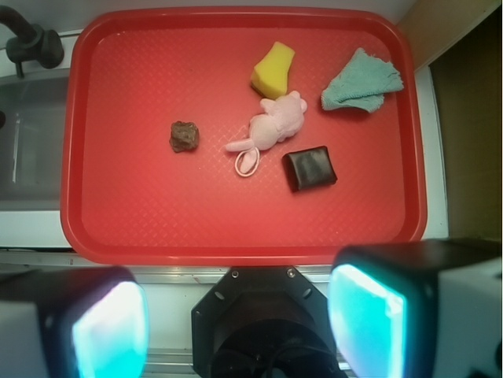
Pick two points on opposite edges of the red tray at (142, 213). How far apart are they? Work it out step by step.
Actual span ≈ 40.7 cm
Opposite edges: (65, 136), (420, 136)
Span in pixels = 420 − 65 = 355 px
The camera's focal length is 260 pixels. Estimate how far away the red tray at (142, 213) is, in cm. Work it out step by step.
Depth = focal length × actual span / span in pixels = 260 × 40.7 / 355 = 29.8 cm
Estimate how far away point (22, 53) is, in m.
0.279
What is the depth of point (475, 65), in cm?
25.1
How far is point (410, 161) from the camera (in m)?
0.291
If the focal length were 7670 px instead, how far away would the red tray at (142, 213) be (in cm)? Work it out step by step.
Depth = focal length × actual span / span in pixels = 7670 × 40.7 / 355 = 879.3 cm
